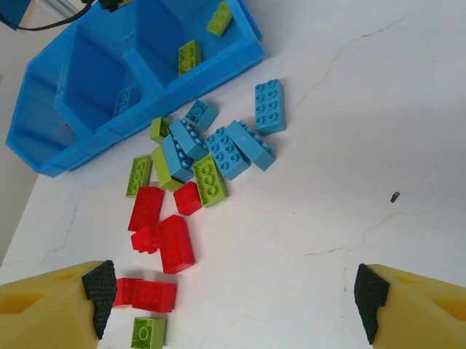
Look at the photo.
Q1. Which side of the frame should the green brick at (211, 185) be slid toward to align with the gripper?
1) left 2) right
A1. 2)

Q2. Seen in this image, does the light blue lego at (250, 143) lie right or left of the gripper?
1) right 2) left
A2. 1)

